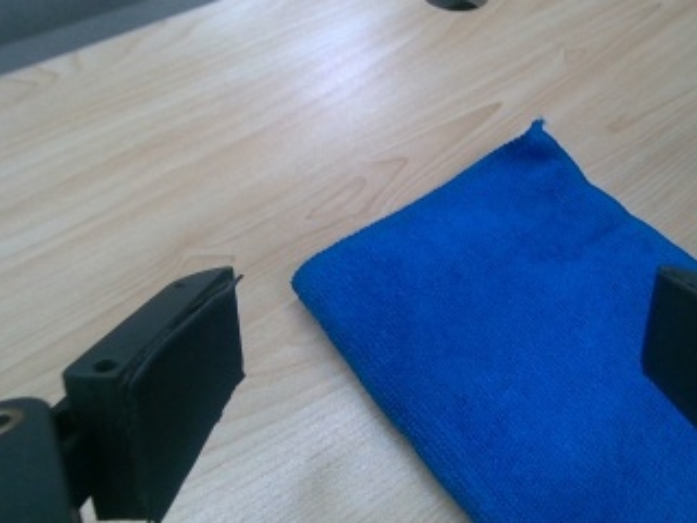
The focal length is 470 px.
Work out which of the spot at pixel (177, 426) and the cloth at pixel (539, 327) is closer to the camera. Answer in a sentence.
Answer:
Pretty sure it's the spot at pixel (177, 426).
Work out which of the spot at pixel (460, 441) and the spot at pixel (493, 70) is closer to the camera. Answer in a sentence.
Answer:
Pretty sure it's the spot at pixel (460, 441).
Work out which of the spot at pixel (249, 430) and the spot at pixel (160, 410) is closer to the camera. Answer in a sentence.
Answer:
Pretty sure it's the spot at pixel (160, 410).
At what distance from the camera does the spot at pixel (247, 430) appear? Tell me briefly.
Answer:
17.4 cm.
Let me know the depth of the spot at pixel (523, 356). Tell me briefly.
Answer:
Roughly 18.1 cm.
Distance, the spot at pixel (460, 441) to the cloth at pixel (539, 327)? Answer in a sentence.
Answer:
My estimate is 5.8 cm.
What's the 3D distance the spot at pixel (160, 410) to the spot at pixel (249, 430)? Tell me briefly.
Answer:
Looks like 11.4 cm.
